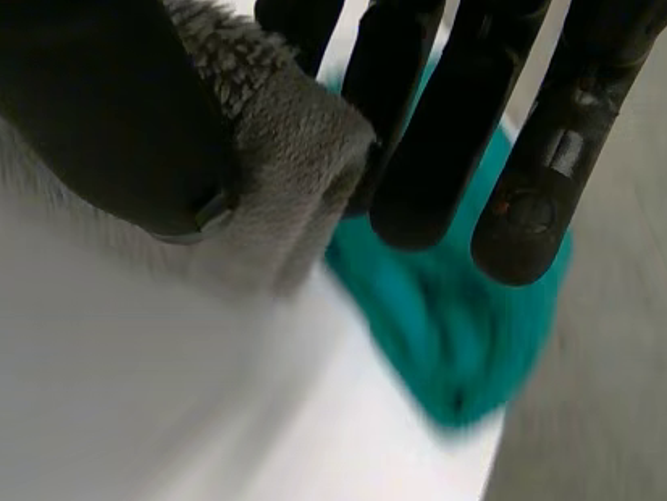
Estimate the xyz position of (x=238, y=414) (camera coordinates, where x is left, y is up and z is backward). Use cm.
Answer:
(3.3, -5.7, -21.8)

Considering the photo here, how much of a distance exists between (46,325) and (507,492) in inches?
30.70

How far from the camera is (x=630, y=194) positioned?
62.9cm

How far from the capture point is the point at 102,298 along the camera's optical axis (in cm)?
19.6

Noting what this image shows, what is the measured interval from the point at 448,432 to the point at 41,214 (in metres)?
0.206

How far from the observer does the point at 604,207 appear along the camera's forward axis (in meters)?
0.644

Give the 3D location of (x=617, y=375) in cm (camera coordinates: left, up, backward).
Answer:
(-31.6, -13.9, -70.8)

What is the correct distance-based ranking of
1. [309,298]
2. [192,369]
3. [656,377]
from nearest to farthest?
[192,369] < [309,298] < [656,377]

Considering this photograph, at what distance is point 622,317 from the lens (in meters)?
0.681

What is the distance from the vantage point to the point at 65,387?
0.177m

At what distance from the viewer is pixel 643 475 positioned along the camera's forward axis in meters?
0.744

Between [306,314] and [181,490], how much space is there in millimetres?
95

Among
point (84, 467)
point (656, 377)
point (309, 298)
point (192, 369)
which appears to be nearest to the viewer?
point (84, 467)

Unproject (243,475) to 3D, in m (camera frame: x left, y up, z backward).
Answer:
(0.030, -0.074, -0.207)

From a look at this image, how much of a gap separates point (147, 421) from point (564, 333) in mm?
612

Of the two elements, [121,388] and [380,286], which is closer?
[121,388]

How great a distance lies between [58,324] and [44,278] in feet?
0.048

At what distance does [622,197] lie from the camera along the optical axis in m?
0.634

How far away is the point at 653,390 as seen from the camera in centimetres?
69.8

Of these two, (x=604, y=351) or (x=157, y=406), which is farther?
(x=604, y=351)

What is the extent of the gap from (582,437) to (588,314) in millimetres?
166

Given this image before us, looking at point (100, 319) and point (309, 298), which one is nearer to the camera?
point (100, 319)

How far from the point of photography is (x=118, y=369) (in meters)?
0.192
